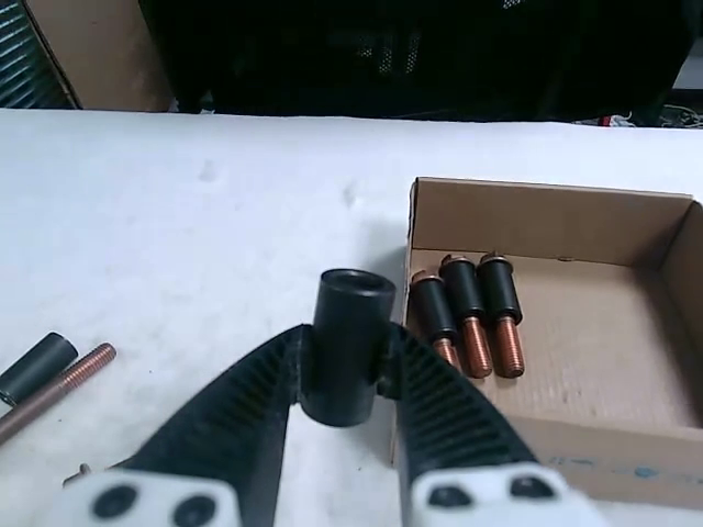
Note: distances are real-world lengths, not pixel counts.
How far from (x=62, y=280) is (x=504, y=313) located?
0.804 ft

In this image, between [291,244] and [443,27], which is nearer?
[291,244]

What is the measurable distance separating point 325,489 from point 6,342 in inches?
7.14

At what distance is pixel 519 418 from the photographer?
166 mm

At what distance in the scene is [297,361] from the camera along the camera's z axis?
4.75 inches

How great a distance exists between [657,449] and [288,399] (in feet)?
0.437

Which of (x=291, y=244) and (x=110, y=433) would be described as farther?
(x=291, y=244)

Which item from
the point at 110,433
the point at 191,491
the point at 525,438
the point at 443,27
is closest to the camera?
the point at 191,491

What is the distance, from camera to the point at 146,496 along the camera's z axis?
7.3cm

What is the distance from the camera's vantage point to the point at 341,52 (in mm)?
560

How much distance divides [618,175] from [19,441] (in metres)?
0.395

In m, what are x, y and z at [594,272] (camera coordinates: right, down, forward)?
(0.133, 0.005, 0.288)

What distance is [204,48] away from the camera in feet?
1.833

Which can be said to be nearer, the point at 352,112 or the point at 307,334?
the point at 307,334

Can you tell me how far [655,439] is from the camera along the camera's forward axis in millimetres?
164

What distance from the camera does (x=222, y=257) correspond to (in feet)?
0.981

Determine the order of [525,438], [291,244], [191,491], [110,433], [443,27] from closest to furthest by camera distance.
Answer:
[191,491] < [525,438] < [110,433] < [291,244] < [443,27]

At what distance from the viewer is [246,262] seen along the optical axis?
29.5 cm

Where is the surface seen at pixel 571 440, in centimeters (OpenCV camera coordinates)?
(7.1, 6.0, 17.0)

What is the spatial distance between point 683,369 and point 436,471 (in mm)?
213

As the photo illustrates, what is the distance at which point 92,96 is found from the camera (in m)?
0.968

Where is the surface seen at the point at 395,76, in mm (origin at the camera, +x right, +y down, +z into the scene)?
(36, -219, 578)

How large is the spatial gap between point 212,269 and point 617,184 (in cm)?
28.5
